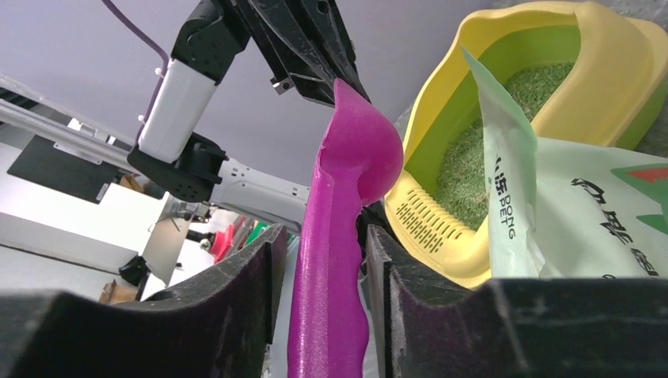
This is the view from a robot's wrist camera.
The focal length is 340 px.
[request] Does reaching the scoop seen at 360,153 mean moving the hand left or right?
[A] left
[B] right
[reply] B
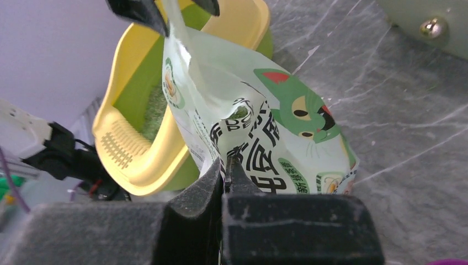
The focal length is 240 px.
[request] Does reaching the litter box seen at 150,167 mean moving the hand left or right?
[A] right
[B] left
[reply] B
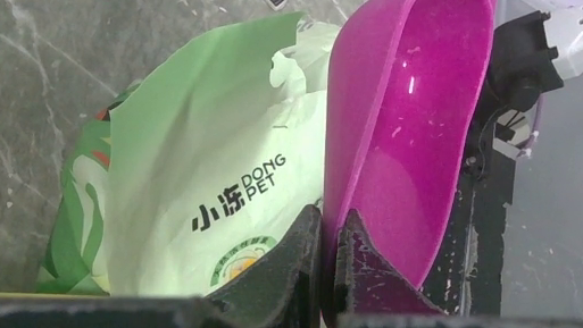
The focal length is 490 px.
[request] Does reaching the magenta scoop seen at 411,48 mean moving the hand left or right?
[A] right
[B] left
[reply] A
